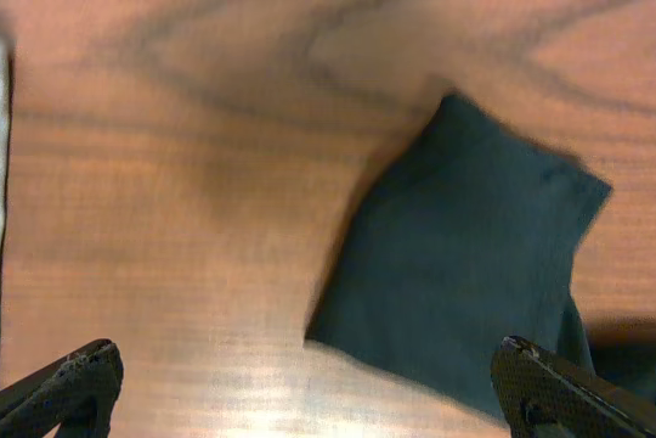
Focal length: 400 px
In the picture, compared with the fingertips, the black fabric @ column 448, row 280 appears higher.
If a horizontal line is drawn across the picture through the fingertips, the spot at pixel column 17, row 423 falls below it.
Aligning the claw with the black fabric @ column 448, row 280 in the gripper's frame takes 72 mm to the right and 43 mm down.
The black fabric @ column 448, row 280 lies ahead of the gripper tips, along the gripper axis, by 95 mm.
